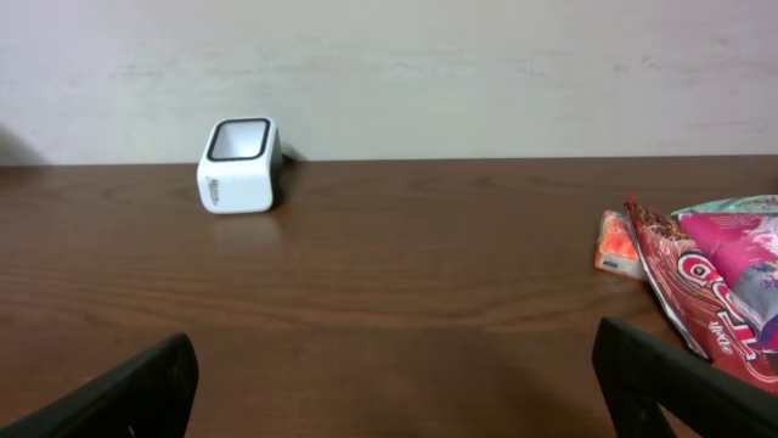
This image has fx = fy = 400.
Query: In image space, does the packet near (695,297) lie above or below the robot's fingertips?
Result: In the shot, the packet near (695,297) is above the robot's fingertips.
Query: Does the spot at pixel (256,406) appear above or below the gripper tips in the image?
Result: In the image, the spot at pixel (256,406) is below the gripper tips.
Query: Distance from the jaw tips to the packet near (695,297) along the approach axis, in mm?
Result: Still 177 mm.
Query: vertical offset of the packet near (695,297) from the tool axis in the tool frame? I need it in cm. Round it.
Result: Move 11 cm down.
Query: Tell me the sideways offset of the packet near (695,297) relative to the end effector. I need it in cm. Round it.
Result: Estimate: 24 cm to the right.
